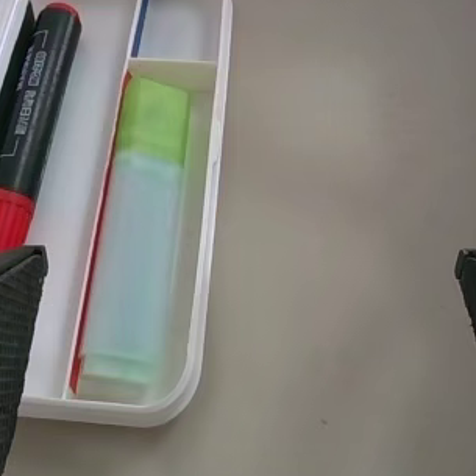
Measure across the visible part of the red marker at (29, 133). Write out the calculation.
Physical span ≈ 1.5 cm
Edge pixels: (9, 128), (50, 139)
Span in the image = √((50 − 9)² + (139 − 128)²) = 42 px
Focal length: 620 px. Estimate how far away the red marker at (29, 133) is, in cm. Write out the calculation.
Distance = focal length × physical span / span in the image = 620 × 1.5 / 42 = 22.1 cm
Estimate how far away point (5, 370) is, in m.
0.08
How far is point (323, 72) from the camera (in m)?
0.25
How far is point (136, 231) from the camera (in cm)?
21.7
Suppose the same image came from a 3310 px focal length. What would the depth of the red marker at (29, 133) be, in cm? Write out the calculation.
Distance = focal length × physical span / span in the image = 3310 × 1.5 / 42 = 118.2 cm
